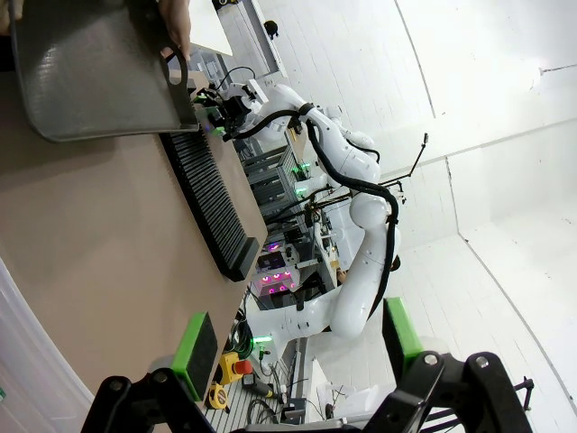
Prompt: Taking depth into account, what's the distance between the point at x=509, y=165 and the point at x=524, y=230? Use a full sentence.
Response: A string stretched from the point at x=509, y=165 to the point at x=524, y=230 would measure 0.96m.

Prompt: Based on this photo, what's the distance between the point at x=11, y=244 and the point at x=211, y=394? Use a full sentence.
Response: distance from the point at x=11, y=244 to the point at x=211, y=394 is roughly 0.60m

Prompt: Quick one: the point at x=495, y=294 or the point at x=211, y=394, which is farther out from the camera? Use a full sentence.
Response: Looking at the point at x=211, y=394 and the point at x=495, y=294, the one further back is the point at x=495, y=294.

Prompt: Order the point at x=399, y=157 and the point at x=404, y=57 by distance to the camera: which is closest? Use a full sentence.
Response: Of the point at x=399, y=157 and the point at x=404, y=57, the camera is closer to the point at x=404, y=57.

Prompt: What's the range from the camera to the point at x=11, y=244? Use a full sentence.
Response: The picture puts the point at x=11, y=244 at a depth of 0.25m.

